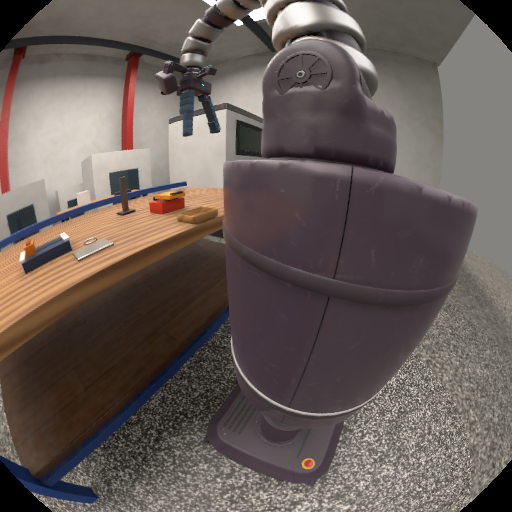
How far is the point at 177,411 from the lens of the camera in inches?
28.66

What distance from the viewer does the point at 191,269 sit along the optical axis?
1.250m

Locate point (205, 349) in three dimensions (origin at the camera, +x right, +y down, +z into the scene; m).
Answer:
(-0.322, 0.596, 1.131)

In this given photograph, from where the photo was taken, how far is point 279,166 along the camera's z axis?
0.329ft

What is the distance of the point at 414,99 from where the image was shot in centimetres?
234.5

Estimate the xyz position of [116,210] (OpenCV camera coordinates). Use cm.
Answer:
(-77.6, -25.3, 88.6)

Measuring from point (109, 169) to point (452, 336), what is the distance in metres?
5.163

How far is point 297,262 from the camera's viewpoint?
0.375 ft

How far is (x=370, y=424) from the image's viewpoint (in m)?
0.624

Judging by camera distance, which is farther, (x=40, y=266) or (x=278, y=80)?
(x=40, y=266)

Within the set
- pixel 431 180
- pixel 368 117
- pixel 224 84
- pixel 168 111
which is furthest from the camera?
pixel 168 111

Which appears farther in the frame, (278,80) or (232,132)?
(232,132)

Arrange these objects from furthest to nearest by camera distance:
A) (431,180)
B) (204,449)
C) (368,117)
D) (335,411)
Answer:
(431,180), (204,449), (335,411), (368,117)

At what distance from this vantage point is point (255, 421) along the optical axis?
0.579 metres

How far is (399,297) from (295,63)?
203mm

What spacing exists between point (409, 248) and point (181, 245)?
55.9 centimetres

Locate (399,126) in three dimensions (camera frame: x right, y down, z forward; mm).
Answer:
(3172, -2863, 2859)

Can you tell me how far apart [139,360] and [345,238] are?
2.709 feet

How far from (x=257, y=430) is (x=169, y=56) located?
21.038ft

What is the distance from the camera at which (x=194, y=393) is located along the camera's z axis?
84.3 centimetres

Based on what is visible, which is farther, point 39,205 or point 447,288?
point 39,205

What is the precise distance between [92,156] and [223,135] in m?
2.342

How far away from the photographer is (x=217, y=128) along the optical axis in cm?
55.4
